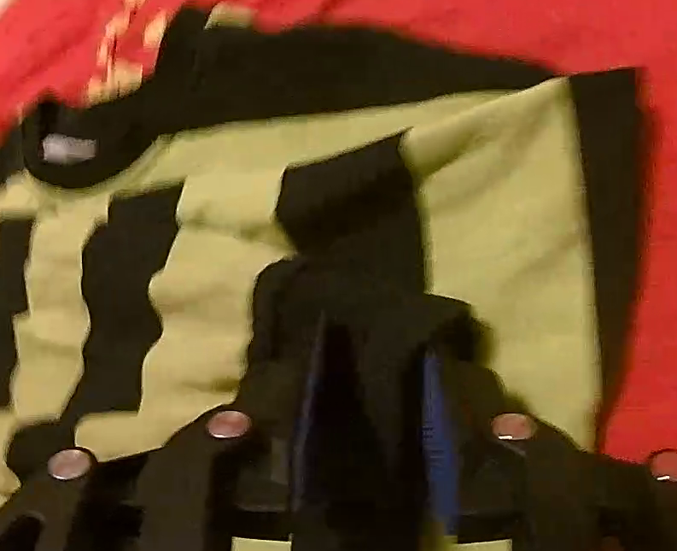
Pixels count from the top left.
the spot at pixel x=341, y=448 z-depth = 11 centimeters.
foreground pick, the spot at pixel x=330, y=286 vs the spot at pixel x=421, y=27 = The spot at pixel x=330, y=286.
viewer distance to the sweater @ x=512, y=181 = 12 centimeters.
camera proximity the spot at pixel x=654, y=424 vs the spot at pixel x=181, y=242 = The spot at pixel x=654, y=424.
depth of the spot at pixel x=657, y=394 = 10 centimeters.
